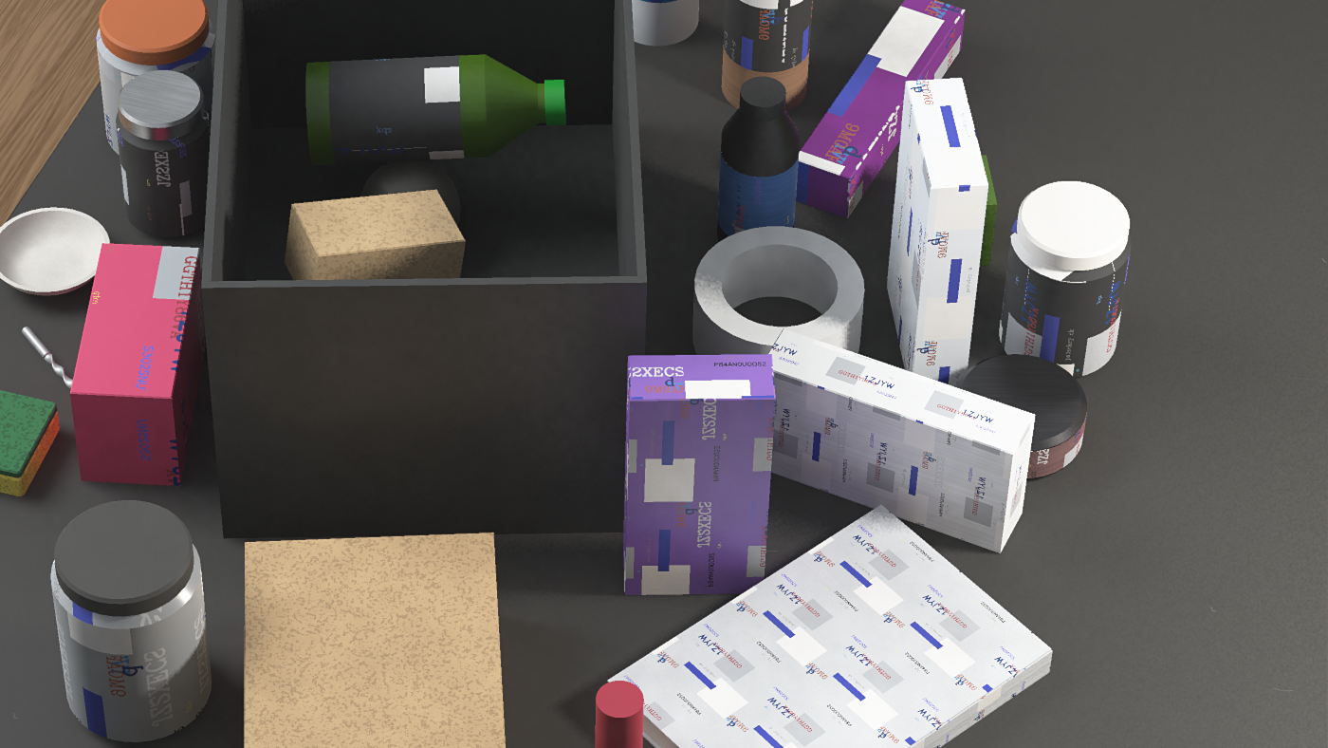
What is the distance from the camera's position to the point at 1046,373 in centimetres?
247.8

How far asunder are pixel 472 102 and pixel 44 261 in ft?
1.020

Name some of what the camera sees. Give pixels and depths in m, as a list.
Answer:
- bowl (50, 251): 2.578 m
- box (697, 473): 2.307 m

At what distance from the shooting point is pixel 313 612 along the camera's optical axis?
2.269 metres

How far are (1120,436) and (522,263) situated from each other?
416 mm

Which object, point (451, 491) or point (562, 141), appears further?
point (562, 141)

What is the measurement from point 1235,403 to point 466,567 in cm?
54.3

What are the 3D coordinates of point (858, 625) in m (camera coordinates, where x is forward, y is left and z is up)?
(2.346, -0.118, -0.152)

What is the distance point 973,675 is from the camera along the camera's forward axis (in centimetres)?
232.1

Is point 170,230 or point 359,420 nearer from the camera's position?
point 359,420

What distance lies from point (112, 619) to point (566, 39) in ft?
1.976

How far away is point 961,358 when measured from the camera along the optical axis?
2.492m

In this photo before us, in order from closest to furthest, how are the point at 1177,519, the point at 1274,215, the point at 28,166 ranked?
the point at 1177,519, the point at 1274,215, the point at 28,166

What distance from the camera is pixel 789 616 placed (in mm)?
2350

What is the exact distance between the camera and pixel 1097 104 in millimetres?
2710

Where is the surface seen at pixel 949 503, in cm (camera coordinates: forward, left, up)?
(240.5, -17.8, -8.1)

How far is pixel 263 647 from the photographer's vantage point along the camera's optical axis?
225.0cm

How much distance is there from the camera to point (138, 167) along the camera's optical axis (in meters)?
2.547
